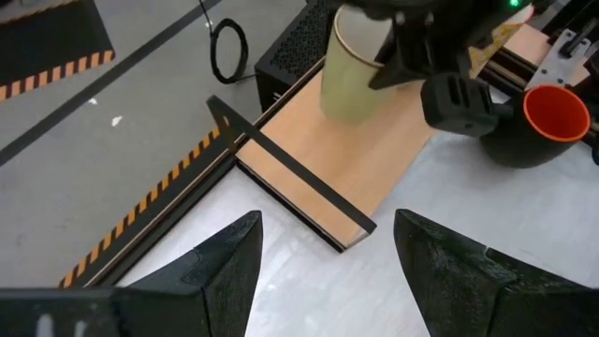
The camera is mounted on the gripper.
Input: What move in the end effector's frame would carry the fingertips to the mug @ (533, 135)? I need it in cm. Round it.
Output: You'd move 29cm right, 3cm down and 29cm forward.
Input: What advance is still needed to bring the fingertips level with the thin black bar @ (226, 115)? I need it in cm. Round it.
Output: 20cm more.
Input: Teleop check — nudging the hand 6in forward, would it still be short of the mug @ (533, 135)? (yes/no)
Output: Yes
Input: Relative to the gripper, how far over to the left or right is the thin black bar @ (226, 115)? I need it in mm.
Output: Should be 86mm left.
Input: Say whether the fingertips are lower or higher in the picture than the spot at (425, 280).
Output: In the picture, the fingertips appear higher than the spot at (425, 280).
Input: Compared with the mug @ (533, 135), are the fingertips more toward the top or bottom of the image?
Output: The fingertips are closer to the bottom edge than the mug @ (533, 135).
